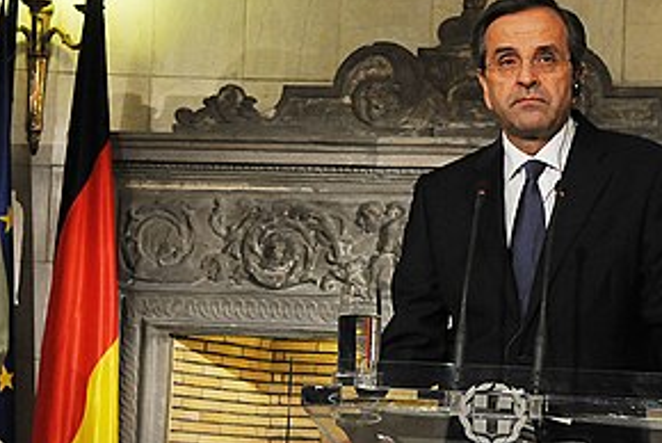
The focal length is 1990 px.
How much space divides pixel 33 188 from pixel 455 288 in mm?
2897

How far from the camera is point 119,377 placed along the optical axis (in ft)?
18.8

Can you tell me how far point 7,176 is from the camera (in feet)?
18.8

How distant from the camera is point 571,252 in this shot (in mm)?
3177

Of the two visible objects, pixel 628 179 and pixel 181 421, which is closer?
pixel 628 179

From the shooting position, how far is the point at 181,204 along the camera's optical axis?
5.82 m

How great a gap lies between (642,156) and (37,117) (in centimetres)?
296

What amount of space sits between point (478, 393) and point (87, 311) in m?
3.17

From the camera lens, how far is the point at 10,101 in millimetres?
5771

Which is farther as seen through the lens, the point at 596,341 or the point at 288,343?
the point at 288,343

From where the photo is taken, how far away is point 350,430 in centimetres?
266

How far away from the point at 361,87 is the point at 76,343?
1091 mm

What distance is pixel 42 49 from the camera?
5.88m

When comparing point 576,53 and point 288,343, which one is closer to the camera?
point 576,53

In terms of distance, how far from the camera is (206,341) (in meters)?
5.96

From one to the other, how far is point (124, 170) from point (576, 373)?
3.42 m

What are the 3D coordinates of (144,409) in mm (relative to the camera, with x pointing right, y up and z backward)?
(-537, -544, -5766)

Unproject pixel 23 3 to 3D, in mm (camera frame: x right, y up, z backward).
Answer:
(-899, 638, -5822)

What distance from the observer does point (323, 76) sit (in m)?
5.97

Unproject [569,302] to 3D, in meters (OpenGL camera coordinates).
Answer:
(0.38, -0.13, -3.17)

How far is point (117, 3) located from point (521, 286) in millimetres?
3149
